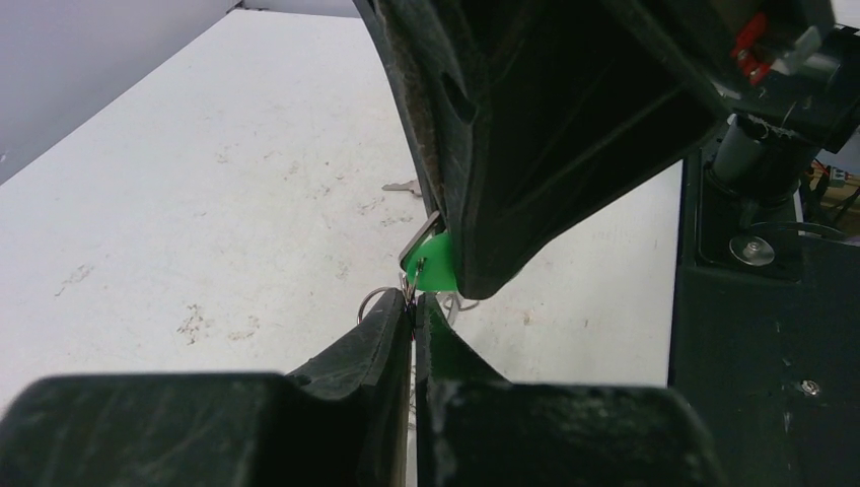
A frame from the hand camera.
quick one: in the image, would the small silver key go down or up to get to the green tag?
down

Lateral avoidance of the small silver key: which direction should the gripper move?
right

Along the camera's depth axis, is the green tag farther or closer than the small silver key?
closer

